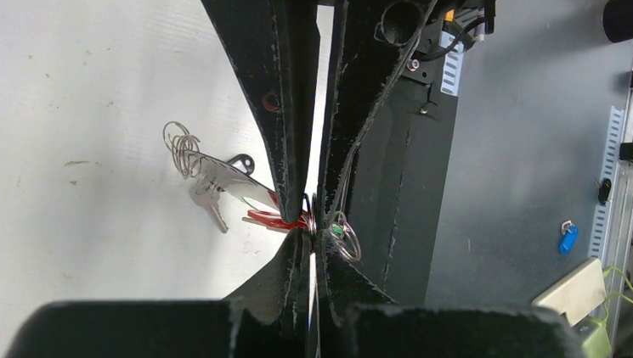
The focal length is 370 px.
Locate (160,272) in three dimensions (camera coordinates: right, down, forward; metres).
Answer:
(-0.141, 0.085, 0.330)

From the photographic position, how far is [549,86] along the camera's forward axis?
543 millimetres

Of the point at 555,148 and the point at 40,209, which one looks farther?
the point at 555,148

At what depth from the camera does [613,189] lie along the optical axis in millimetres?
627

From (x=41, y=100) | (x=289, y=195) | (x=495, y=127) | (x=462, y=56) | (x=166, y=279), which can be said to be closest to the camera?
(x=289, y=195)

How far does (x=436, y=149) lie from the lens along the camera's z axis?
1.495 feet

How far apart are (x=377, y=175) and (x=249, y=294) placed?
0.355 m

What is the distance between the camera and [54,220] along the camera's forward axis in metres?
0.296

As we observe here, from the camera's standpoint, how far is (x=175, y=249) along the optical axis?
1.099ft

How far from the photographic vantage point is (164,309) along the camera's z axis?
0.109 ft

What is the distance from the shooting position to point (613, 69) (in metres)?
0.607

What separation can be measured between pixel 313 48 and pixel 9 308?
12.91 inches

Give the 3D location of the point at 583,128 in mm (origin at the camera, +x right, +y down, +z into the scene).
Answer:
(424, -80, 583)

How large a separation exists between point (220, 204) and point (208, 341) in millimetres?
330

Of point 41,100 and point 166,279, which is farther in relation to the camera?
point 166,279

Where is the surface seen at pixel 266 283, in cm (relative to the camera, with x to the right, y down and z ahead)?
(-1.2, 2.5, 8.8)

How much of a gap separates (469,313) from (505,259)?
0.557 metres

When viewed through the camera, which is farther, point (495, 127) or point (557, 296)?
point (557, 296)

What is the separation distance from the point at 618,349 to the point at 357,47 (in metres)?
1.007

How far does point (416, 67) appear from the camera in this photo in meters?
0.424

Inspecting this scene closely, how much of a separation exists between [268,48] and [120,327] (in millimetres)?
72

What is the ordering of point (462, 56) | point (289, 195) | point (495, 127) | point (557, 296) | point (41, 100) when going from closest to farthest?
point (289, 195) → point (41, 100) → point (462, 56) → point (495, 127) → point (557, 296)

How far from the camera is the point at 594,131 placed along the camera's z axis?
59.5 cm
